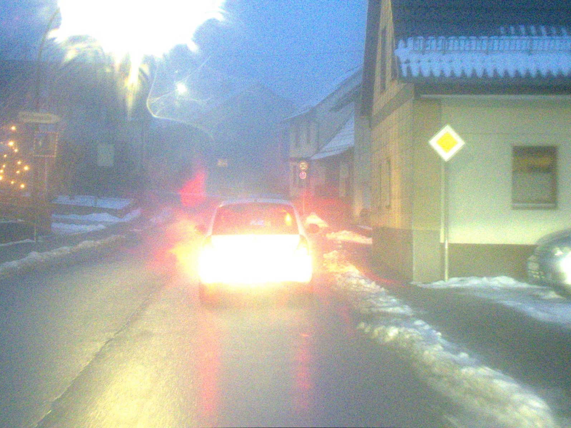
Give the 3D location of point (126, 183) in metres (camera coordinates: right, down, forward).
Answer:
(-9.75, -1.86, 75.23)

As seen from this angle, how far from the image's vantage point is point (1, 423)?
802 centimetres

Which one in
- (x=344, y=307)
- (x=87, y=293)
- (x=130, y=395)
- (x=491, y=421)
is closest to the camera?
(x=491, y=421)

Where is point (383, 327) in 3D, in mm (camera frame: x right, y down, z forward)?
(1018, 1179, 12775)

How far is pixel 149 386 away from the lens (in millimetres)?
9649

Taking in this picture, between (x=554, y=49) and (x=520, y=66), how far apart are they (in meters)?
0.69

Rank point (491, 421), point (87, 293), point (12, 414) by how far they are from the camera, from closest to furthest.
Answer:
point (491, 421), point (12, 414), point (87, 293)

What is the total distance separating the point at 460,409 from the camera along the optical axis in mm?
8421

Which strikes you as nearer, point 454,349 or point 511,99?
point 454,349

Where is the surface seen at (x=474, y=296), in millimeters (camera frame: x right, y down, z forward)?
(2580, 1118, 16691)

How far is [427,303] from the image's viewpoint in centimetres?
1595

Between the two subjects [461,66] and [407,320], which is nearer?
[407,320]

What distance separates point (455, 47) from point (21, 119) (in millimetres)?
18599

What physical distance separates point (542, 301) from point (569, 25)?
208 inches

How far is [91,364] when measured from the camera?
418 inches

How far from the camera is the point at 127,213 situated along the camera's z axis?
56.4 m

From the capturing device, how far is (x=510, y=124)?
18.6 metres

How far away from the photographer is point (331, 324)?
45.7ft

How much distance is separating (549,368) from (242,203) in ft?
23.4

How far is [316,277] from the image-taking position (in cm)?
1603

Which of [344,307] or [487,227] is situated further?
[487,227]

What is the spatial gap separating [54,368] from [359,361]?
268 cm

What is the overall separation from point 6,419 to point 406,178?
13772 mm
